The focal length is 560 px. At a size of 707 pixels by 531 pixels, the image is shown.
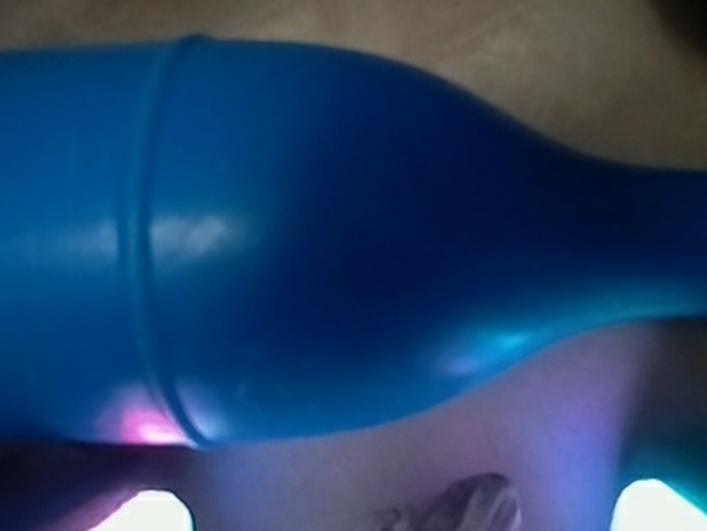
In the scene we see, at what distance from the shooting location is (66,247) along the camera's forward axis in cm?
5.8

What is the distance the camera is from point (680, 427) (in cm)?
7.3

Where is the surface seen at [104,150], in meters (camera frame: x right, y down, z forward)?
(-0.026, -0.012, 0.058)

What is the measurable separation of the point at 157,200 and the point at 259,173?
1.1 cm

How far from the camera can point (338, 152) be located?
0.056 metres

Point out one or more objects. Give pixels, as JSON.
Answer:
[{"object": "blue bottle", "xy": [365, 244]}]

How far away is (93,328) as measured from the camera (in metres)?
0.059

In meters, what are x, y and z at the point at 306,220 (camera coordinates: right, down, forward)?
(-0.005, -0.004, 0.055)

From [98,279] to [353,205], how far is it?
2.8 cm

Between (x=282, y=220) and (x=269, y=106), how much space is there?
12 millimetres

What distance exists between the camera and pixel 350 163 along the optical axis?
0.182 feet

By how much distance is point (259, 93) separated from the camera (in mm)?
57

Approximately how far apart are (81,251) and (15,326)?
12 mm

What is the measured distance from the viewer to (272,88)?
2.24 inches

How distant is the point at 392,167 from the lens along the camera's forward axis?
5.6 cm
